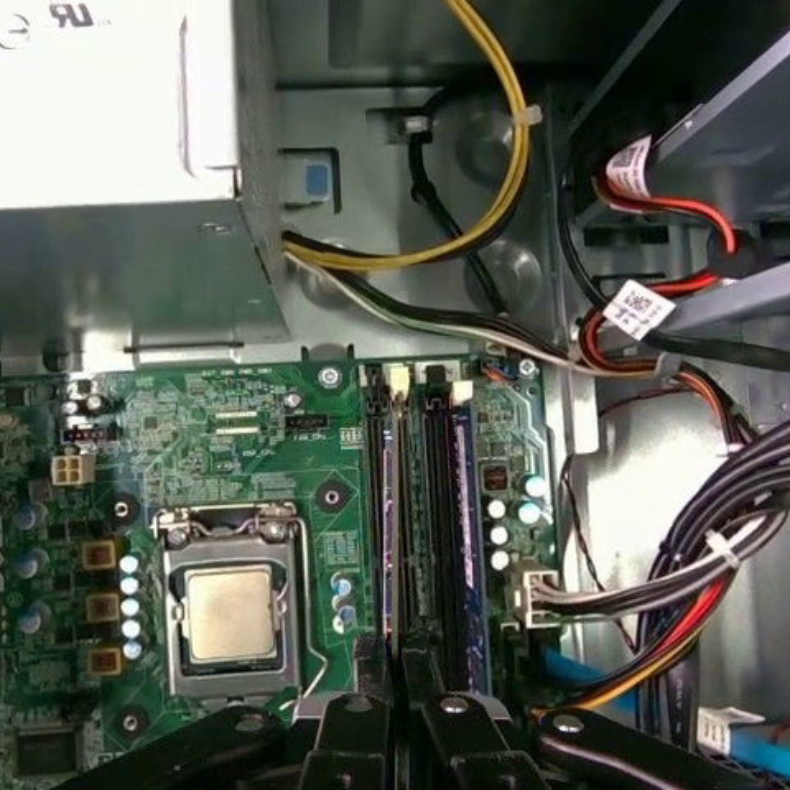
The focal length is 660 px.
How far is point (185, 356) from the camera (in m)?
0.24
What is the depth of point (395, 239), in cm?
25.3
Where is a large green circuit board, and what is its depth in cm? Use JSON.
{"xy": [35, 711], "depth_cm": 22.8}
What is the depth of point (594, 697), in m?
0.19
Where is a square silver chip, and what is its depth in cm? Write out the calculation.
Location: (229, 626)
Endpoints: (225, 566), (231, 662)
Size in the image = sqrt((231 - 225)**2 + (662 - 566)**2) = 96 px
Real size ~ 3.3 cm
Distance from the camera = focal length * real size / size in the image = 660 * 3.3 / 96 = 22.7 cm
